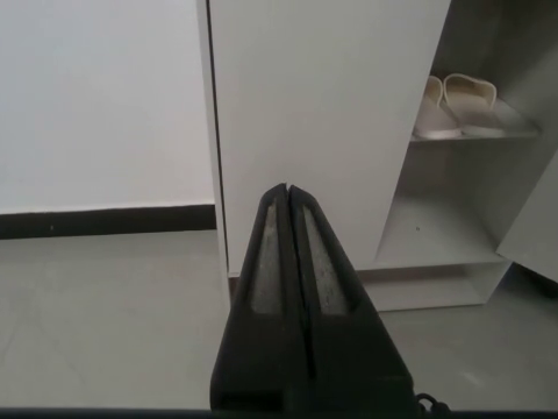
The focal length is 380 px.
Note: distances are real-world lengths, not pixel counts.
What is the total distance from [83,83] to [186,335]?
54.7 cm

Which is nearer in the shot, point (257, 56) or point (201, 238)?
point (257, 56)

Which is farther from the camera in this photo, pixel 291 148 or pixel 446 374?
pixel 446 374

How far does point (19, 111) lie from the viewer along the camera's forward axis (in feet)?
2.475

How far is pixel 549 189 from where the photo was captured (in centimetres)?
64.8

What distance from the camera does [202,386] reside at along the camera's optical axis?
703 millimetres

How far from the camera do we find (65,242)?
0.936m

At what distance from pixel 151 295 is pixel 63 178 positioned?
1.120 feet

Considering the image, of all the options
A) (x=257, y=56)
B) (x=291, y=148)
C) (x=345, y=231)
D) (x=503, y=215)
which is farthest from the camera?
(x=503, y=215)

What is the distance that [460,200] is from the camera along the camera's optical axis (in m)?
0.892

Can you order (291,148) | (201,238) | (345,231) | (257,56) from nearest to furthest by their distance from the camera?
1. (257,56)
2. (291,148)
3. (345,231)
4. (201,238)

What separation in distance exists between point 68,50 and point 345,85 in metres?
0.544

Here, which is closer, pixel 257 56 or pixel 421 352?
pixel 257 56

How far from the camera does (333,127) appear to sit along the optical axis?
1.702 ft

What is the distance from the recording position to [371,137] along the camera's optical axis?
541 mm

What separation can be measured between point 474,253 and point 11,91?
97.2cm

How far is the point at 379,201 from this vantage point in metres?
0.621

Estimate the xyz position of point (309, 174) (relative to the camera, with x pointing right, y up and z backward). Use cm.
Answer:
(4.4, 5.1, -56.0)

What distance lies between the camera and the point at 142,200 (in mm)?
921

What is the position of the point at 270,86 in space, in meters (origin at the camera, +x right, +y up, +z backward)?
(-0.011, 0.149, -0.466)

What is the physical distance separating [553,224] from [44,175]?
3.367 ft

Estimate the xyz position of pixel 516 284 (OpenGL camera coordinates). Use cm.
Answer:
(55.6, -17.6, -92.6)

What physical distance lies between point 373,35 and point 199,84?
1.329ft
